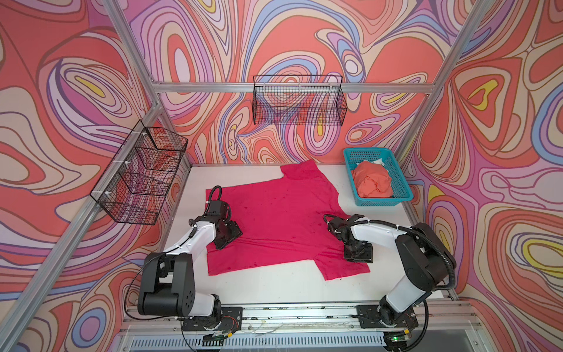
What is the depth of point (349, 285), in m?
0.825
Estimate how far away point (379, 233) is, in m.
0.570
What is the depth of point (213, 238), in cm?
63.1
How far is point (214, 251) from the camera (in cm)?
89.8
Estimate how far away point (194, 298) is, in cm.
48.0
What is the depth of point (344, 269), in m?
0.844
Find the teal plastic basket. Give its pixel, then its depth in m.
(352, 157), 1.207 m
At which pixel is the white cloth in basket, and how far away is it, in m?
(381, 163), 1.203 m
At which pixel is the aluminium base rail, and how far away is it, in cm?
(297, 328), 73.6 cm
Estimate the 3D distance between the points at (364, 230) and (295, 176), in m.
0.614
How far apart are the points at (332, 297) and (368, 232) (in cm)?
34.2
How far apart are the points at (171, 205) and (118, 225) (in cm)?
34.9
